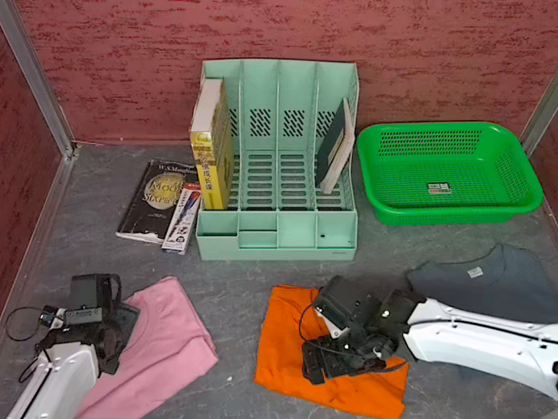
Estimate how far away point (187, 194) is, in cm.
108.4
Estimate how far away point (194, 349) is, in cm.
86.7
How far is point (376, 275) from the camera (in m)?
1.010
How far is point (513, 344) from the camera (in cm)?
50.1
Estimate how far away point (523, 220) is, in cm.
108.3
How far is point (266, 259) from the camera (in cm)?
102.0
